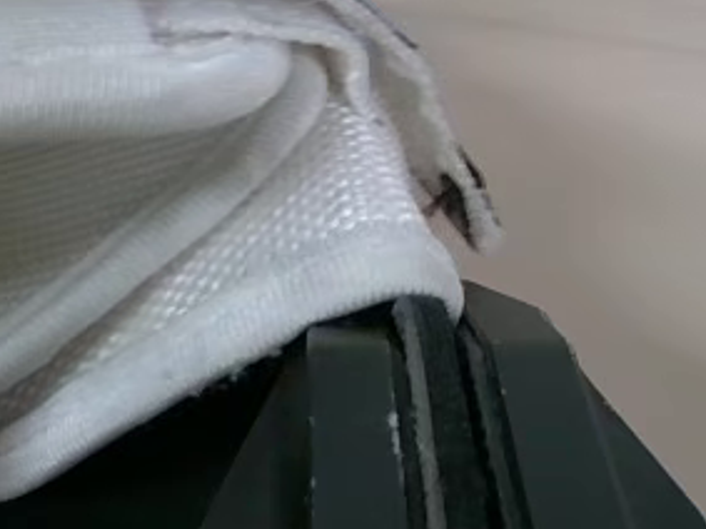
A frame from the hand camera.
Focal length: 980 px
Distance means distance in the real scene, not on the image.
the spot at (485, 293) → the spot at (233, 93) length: 0.031 meters
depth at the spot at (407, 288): 0.082 meters
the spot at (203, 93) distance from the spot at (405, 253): 0.022 meters
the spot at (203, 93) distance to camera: 0.080 meters
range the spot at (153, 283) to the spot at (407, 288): 0.023 meters
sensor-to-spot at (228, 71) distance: 0.081 meters
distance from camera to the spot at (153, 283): 0.086 meters
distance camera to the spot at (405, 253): 0.084 meters
